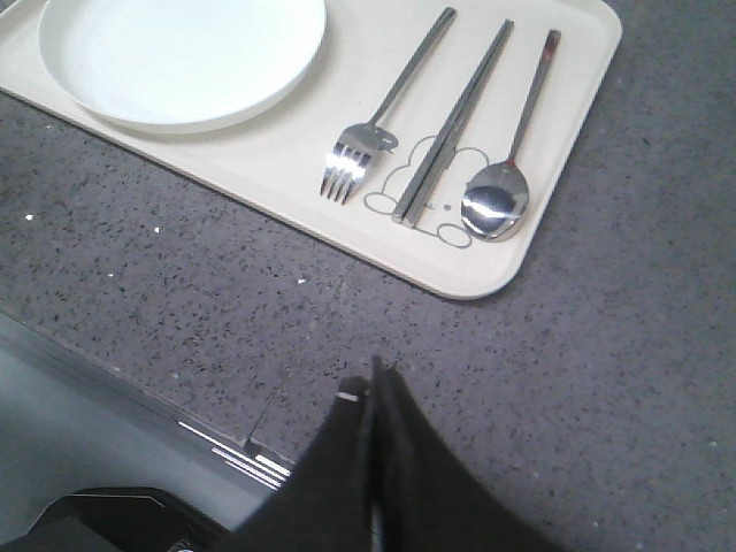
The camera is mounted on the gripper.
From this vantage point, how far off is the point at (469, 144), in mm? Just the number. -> 355
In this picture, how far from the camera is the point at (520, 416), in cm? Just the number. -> 27.7
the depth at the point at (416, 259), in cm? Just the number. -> 31.4
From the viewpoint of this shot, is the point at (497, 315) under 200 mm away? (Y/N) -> N
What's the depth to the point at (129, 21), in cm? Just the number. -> 39.0
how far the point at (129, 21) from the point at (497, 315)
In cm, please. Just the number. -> 31.4
